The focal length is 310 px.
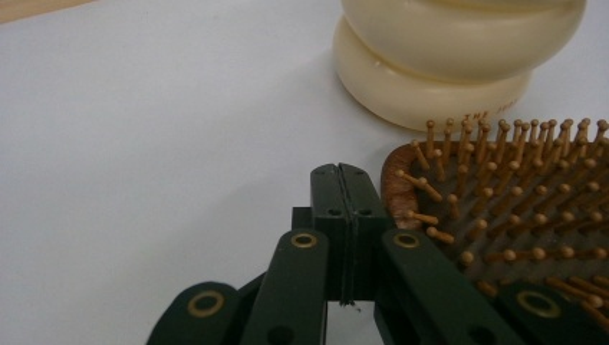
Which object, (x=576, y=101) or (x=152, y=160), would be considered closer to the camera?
(x=152, y=160)

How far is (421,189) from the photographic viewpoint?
4.10 inches

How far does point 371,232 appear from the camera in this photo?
7.3cm

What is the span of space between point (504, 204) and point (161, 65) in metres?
0.186

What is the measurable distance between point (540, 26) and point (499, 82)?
0.028 metres

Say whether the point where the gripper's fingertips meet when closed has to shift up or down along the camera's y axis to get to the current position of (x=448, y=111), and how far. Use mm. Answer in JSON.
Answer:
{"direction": "up", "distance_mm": 35}

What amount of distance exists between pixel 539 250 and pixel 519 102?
0.407ft

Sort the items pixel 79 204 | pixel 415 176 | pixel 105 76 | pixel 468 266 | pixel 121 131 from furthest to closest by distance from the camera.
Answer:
pixel 105 76
pixel 121 131
pixel 79 204
pixel 415 176
pixel 468 266

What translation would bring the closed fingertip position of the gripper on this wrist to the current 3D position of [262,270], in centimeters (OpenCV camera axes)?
(-2.7, 3.1, 0.9)

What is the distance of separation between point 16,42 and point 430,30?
0.236 m

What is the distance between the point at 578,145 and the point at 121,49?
0.234 meters

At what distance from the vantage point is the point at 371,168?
0.492ft

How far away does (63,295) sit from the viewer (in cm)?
11.5

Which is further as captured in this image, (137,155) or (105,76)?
(105,76)

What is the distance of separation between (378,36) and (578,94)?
0.142 m

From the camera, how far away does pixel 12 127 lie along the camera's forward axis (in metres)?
0.155

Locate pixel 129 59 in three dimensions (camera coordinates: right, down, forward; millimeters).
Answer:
(-105, -68, 185)

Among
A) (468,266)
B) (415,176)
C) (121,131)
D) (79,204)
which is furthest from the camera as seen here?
(121,131)

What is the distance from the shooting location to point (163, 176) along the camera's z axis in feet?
0.471

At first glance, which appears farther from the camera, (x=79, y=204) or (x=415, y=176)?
(x=79, y=204)

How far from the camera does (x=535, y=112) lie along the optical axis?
6.84 inches

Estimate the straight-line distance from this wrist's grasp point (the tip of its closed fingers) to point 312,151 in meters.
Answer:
0.045

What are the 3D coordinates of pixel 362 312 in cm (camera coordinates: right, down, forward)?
(2.0, 4.8, 10.6)

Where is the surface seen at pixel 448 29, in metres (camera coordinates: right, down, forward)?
(0.052, -0.052, 0.112)

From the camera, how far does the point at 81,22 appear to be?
20.3 cm

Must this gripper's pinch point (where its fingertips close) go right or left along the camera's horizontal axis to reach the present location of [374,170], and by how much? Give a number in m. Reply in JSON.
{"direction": "right", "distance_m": 0.023}

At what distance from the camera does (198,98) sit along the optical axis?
0.170 metres
